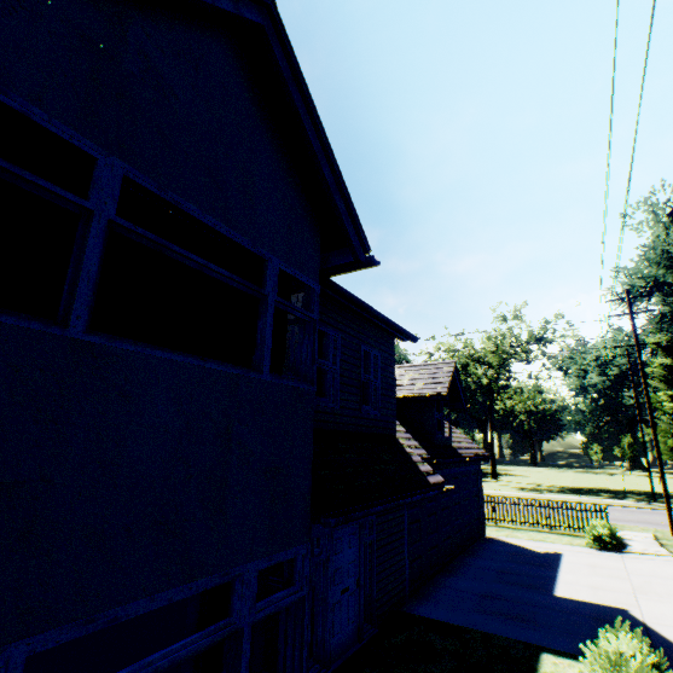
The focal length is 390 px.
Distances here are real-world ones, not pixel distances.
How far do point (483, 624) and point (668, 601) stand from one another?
5.57 m

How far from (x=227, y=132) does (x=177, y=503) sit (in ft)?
13.1

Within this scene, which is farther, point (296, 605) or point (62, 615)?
point (296, 605)

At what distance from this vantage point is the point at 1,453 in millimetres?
2424

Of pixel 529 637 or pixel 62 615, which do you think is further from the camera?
pixel 529 637

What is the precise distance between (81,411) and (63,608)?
1291 millimetres

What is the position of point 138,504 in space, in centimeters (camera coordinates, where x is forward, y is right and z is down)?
(311, -158, 134)

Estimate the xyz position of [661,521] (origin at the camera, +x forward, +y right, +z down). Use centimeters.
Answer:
(2140, 1810, 1030)

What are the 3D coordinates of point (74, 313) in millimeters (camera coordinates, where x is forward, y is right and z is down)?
(2867, -1934, -169)

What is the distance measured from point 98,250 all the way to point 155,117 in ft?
5.06

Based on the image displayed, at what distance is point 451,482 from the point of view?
14.1m

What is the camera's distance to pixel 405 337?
11016mm

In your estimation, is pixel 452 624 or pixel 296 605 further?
pixel 452 624

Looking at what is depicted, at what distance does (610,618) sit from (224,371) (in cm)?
1096

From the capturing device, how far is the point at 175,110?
3.91m

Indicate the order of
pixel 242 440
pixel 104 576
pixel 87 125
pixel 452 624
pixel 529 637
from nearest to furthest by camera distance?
1. pixel 104 576
2. pixel 87 125
3. pixel 242 440
4. pixel 529 637
5. pixel 452 624

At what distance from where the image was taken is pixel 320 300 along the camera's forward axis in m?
7.95

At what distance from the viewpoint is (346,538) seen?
7.72 metres

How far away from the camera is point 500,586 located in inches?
429

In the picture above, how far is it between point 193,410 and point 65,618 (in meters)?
1.66

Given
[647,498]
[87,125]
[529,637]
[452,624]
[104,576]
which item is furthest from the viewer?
[647,498]

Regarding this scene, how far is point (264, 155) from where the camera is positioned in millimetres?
5059

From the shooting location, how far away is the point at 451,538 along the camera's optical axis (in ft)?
43.8
